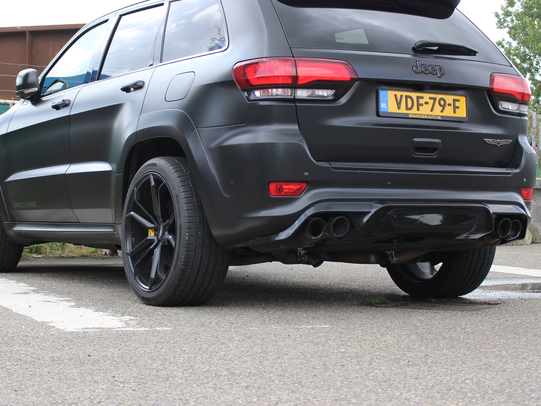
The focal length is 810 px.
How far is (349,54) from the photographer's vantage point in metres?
3.86

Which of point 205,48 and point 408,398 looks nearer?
point 408,398

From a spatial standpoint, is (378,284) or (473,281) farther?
(378,284)

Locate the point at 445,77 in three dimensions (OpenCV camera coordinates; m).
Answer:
(0.87, -0.62, 4.04)

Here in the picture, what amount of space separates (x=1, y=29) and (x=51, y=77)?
33.7 feet

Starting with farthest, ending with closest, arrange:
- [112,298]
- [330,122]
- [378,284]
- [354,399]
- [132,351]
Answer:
1. [378,284]
2. [112,298]
3. [330,122]
4. [132,351]
5. [354,399]

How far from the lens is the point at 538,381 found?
267cm

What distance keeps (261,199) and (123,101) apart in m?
1.30

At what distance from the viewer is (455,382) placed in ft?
8.75

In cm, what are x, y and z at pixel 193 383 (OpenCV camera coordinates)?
(-25, 59, 265)

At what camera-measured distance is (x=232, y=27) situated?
402cm

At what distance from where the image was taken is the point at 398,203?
12.5 feet

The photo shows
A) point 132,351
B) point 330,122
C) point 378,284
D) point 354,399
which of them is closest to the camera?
point 354,399

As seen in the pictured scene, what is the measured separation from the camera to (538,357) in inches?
120

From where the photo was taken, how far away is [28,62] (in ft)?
47.6

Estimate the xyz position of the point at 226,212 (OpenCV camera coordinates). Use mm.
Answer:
(-209, 44, 3844)

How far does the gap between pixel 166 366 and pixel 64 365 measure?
37 cm

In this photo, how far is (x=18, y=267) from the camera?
666 centimetres

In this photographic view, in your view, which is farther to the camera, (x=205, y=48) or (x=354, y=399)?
(x=205, y=48)

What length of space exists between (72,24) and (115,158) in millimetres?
10622

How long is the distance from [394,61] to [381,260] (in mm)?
1094

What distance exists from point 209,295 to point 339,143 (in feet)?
3.55

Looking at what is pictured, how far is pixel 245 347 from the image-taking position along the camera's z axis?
3.22m
